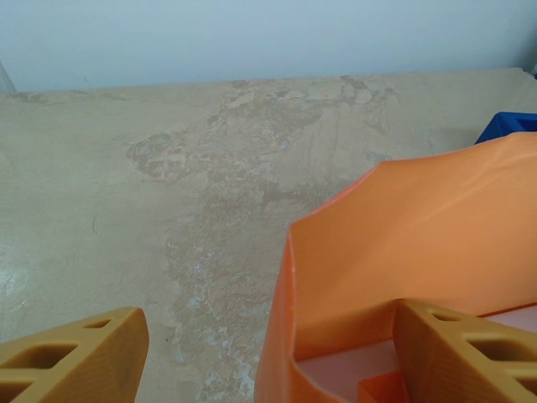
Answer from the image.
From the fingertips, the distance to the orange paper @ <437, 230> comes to 0.05 m.
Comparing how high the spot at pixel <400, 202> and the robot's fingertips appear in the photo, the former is higher.
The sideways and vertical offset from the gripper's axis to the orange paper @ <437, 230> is 0.05 m right and 0.03 m up.
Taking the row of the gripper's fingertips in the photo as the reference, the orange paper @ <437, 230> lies above it.
